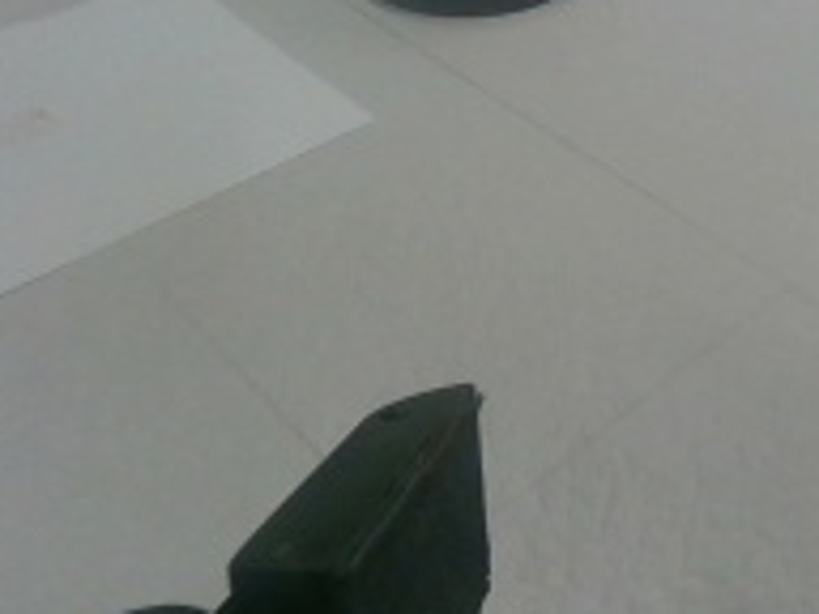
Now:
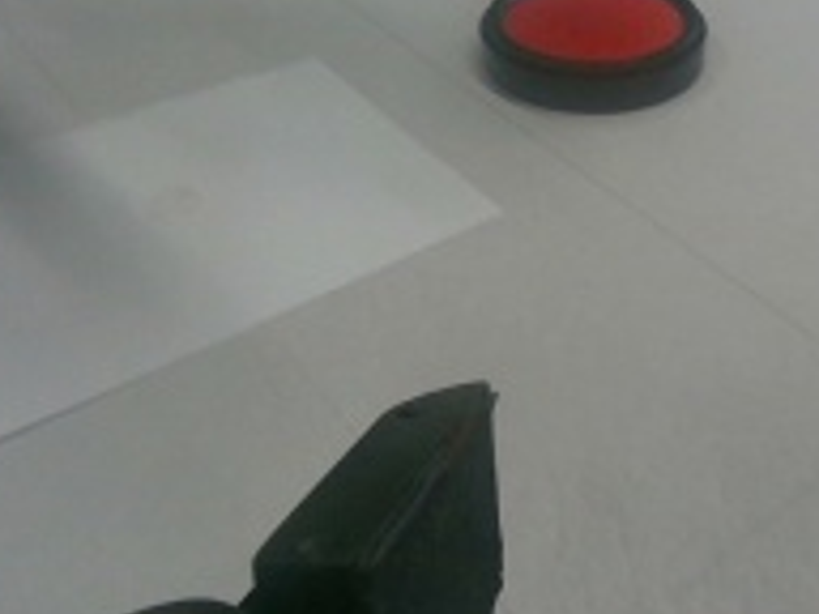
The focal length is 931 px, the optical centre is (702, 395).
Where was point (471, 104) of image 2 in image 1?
[343, 12]
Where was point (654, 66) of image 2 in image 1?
out of view
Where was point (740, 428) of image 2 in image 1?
[615, 318]
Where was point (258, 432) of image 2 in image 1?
[114, 351]
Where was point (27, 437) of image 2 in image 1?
out of view
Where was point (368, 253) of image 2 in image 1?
[233, 168]
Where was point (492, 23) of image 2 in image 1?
out of view
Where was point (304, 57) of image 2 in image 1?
out of view
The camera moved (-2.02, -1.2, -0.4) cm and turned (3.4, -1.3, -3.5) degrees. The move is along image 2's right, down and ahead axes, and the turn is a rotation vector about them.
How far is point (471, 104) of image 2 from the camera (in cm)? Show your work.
In image 1: (343, 12)
Lens distortion: small
Without the rotation = (343, 12) rotated by (-3.4, 1.3, 3.5) degrees = (396, 58)
Disparity in x = 396 - 471 = -75 px
Pixels from centre = 396 - 702 = -306 px
Depth = (focal length * move right - pixels from centre * move ahead) / disparity = (931 * (-2.02) - (-306) * (-0.4)) / (-75) = (-1880.62 - 122.4) / (-75) = -2003.02 / (-75) = 26.7 cm
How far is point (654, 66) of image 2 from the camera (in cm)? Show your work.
In image 1: out of view, so can't triangulate
Depth by eye ≈ 26.8 cm
